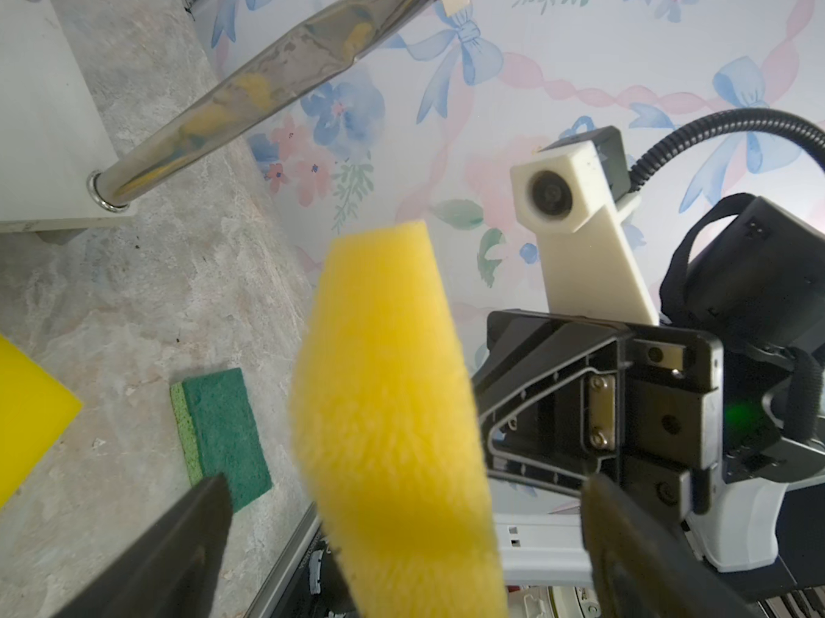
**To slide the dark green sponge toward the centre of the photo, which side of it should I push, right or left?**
left

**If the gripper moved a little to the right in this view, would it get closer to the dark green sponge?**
no

